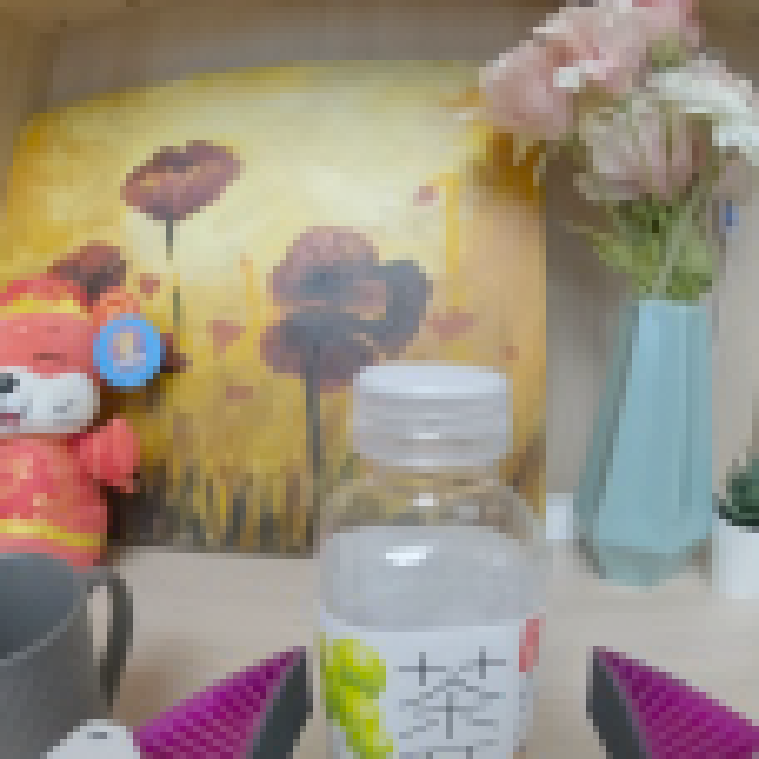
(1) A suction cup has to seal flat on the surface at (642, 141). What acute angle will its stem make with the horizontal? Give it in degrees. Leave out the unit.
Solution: 26
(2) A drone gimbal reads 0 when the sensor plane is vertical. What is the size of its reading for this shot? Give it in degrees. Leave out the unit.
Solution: 9
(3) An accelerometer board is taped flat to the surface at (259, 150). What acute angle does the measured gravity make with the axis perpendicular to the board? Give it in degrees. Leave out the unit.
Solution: 77
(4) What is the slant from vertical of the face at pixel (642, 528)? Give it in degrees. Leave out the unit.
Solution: 2
